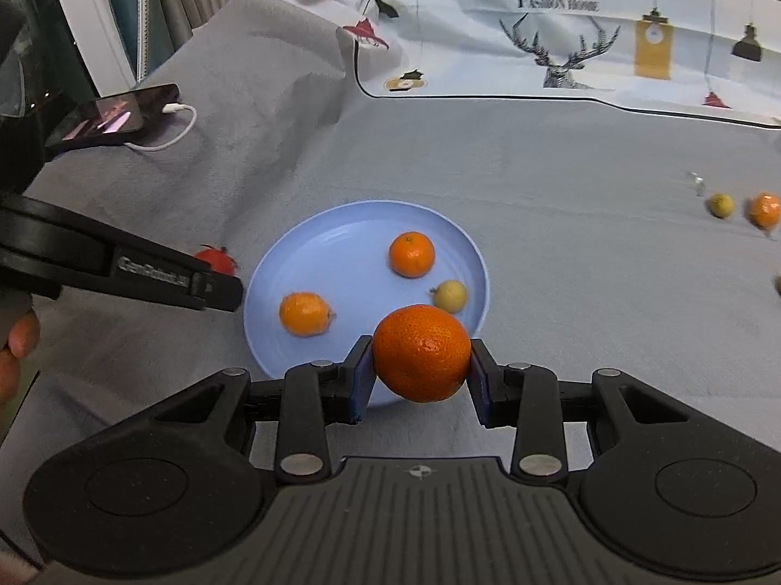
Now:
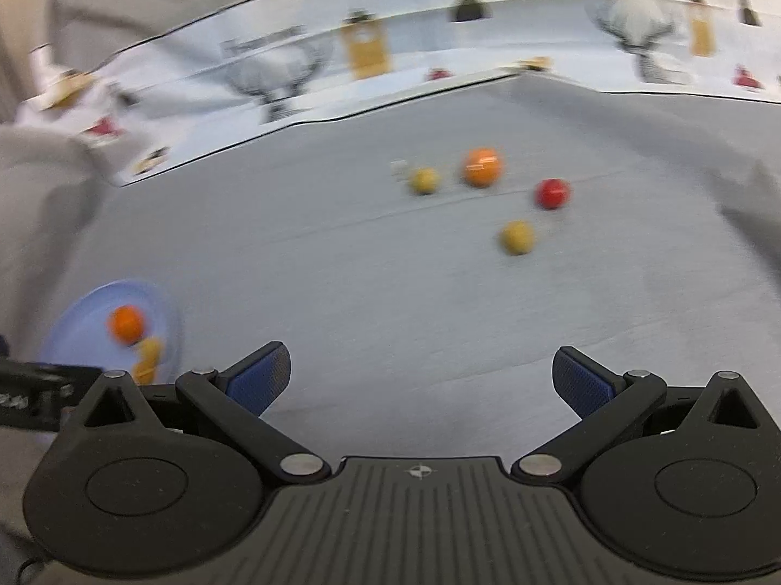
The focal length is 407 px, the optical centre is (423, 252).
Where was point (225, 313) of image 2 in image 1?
[534, 274]
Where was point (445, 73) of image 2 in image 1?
[719, 101]
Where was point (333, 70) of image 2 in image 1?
[617, 57]
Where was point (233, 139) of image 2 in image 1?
[509, 91]
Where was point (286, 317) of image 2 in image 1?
[605, 299]
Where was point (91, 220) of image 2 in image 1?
[332, 121]
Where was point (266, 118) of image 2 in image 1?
[548, 81]
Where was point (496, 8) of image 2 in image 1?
[766, 55]
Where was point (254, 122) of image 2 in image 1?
[537, 81]
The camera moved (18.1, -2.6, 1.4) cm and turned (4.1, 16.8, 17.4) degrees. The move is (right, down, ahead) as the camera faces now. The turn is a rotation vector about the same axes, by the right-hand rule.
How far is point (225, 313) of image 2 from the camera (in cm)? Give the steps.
Same point in image 1: (534, 274)
Lens distortion: too large to triangulate
Depth by eye ≈ 33.7 cm
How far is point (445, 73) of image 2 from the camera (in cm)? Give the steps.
Same point in image 1: (719, 101)
Lens distortion: too large to triangulate
Depth by eye ≈ 56.6 cm
